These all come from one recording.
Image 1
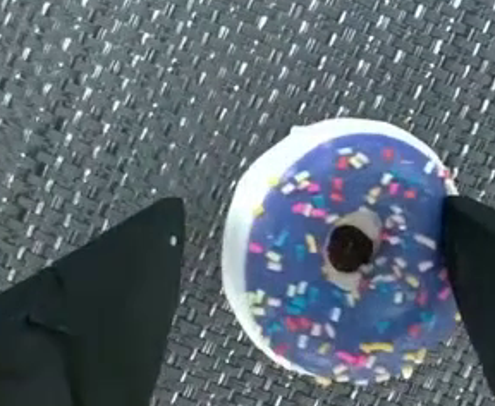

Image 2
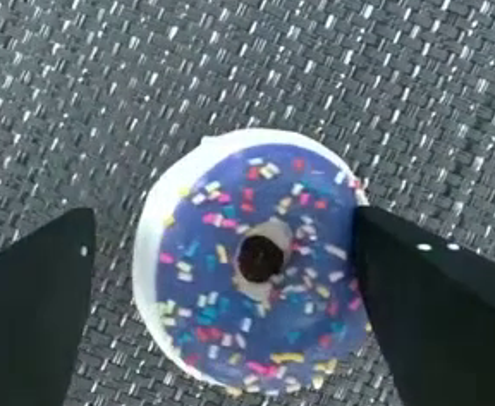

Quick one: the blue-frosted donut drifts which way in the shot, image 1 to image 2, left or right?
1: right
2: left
2
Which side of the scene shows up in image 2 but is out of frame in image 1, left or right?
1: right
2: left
1
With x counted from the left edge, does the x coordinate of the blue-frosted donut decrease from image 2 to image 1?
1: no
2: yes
1
